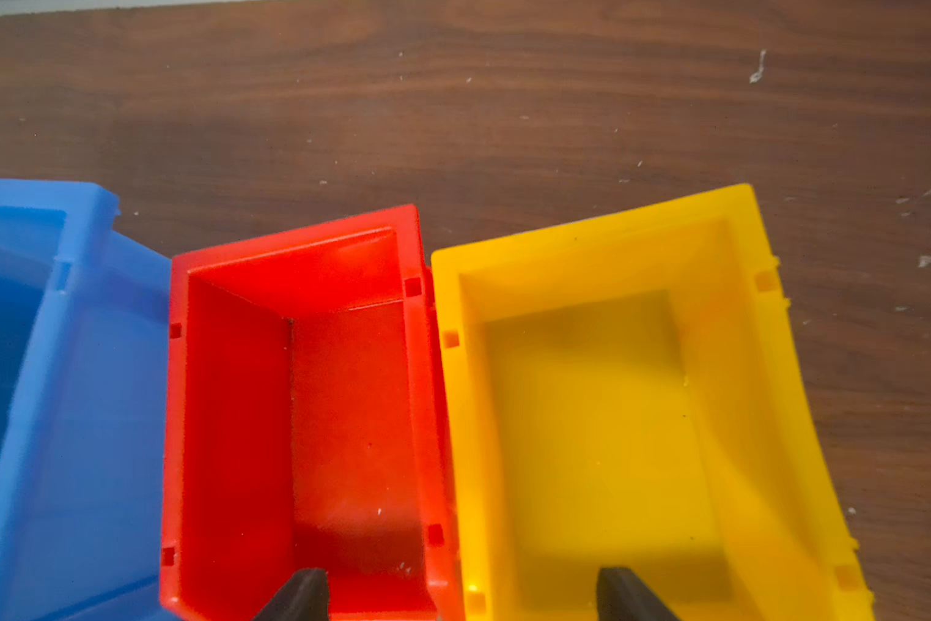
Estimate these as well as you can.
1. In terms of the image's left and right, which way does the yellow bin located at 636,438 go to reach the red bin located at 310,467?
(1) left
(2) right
1
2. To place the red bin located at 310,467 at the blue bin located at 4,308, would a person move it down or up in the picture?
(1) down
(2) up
2
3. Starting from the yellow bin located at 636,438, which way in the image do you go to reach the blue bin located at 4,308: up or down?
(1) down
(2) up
2
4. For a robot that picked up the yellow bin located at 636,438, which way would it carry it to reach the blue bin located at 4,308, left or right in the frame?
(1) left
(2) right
1
